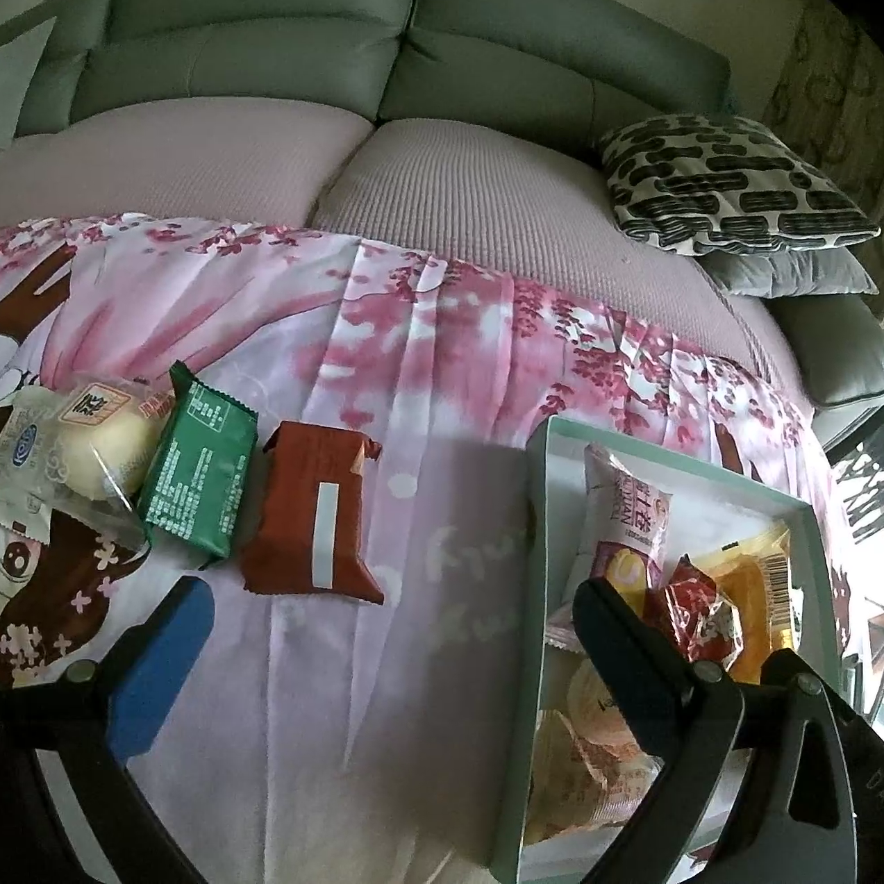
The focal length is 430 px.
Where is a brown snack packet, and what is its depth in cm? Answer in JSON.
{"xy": [317, 519], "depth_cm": 16.7}
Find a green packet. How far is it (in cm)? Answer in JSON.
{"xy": [198, 467], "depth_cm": 16.4}
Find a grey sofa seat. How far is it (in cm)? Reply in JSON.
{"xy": [462, 189], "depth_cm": 41.0}
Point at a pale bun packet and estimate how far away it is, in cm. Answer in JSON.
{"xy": [72, 446], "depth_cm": 14.0}
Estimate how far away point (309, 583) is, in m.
0.17
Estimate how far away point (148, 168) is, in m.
0.38
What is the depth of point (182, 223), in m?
0.30
